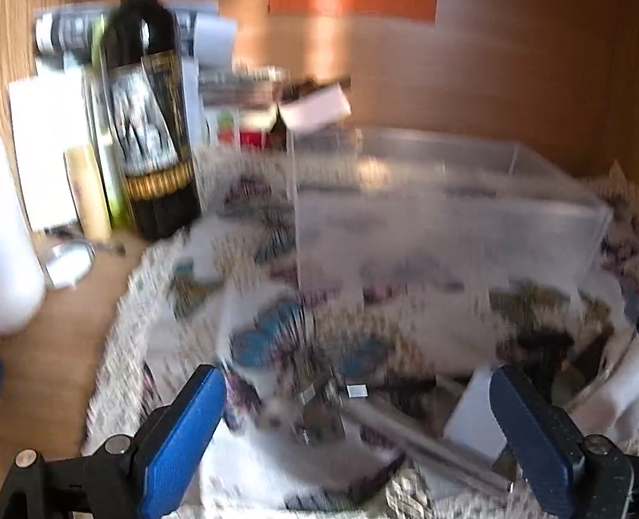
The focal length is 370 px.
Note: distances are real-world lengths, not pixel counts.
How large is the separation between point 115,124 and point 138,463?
0.894ft

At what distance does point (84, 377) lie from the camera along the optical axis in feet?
0.625

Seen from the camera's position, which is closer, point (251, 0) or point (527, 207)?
point (527, 207)

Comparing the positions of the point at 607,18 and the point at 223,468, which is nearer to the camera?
the point at 223,468

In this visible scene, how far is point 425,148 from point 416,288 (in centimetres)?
17.6

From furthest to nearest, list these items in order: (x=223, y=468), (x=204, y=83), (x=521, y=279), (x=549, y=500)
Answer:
(x=204, y=83) > (x=521, y=279) > (x=223, y=468) > (x=549, y=500)

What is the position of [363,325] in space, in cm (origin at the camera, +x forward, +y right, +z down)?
(22.5, 2.7, 4.1)

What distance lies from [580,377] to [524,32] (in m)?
0.457

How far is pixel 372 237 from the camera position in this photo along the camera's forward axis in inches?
8.95

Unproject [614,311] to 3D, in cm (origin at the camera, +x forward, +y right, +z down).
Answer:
(23.3, 24.7, 4.3)

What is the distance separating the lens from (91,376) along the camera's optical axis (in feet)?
0.628

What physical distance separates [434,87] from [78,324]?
47.5 centimetres

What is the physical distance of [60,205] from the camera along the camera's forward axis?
31.0cm

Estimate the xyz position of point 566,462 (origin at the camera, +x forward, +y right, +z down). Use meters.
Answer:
(0.055, 0.050, 0.043)

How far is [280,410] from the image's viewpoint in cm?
17.4

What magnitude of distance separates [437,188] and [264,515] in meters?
0.384

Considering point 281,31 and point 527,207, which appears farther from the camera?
point 281,31

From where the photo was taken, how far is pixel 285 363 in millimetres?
200

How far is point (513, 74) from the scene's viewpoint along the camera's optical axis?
16.39 inches

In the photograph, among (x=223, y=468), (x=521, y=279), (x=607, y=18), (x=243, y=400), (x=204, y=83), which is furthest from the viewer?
(x=607, y=18)

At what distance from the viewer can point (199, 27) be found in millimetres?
272

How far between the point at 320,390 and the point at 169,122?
233 mm

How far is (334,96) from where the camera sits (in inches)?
14.62
